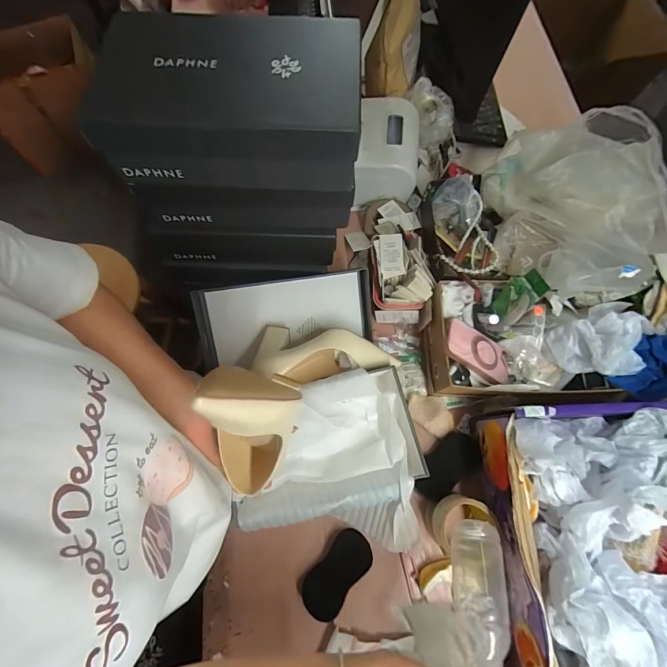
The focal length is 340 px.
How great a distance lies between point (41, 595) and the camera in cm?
18.1

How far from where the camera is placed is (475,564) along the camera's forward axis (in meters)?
0.469

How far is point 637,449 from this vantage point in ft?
1.625

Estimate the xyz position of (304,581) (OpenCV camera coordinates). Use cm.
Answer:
(-4.8, 39.4, 55.0)

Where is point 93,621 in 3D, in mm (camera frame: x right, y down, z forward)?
(-144, 172, 202)

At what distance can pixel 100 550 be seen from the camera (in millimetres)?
220

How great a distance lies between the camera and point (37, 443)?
20.1 centimetres

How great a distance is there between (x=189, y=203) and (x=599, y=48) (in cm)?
163.7

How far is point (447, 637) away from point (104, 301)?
0.544m

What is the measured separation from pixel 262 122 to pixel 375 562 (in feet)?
2.231

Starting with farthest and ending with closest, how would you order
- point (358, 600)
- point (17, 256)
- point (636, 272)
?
1. point (358, 600)
2. point (636, 272)
3. point (17, 256)

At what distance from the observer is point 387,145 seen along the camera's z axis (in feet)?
2.171

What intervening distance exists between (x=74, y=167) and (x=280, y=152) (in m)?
1.538

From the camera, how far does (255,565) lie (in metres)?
0.557

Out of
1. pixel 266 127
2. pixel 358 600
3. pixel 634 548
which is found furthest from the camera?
pixel 358 600

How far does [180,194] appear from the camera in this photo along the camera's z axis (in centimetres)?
44.6

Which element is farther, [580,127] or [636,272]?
[580,127]

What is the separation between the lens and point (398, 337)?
679 millimetres

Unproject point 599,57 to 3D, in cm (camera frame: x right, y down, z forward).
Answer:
(96.8, -100.9, 128.0)

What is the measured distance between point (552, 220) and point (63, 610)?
0.736 metres

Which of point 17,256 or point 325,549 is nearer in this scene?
point 17,256

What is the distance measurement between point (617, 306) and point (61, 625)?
0.728 m

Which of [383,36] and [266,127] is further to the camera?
[383,36]
